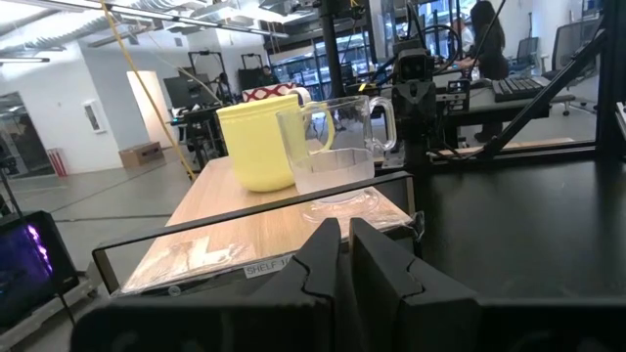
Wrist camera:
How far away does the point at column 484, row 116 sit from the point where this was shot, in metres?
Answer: The camera is 0.978 metres from the point at column 484, row 116.
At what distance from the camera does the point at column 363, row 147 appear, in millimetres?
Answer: Depth: 238 millimetres.
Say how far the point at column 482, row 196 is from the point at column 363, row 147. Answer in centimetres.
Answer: My estimate is 39.7 centimetres.
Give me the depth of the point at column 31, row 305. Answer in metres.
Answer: Around 1.817 metres.
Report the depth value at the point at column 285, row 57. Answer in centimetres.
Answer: The depth is 525.0 centimetres.
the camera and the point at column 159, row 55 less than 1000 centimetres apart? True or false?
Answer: True
